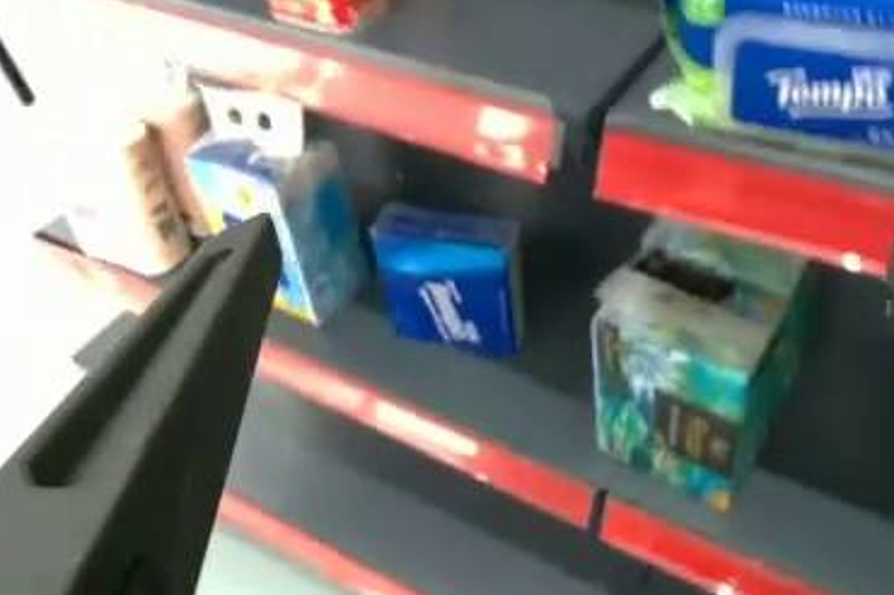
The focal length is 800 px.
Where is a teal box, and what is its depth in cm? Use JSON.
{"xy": [250, 182], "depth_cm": 74.7}
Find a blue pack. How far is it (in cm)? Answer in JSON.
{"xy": [861, 49], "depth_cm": 34.9}
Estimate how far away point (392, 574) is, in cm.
98.3
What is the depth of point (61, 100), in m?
0.922
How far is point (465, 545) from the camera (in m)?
1.001
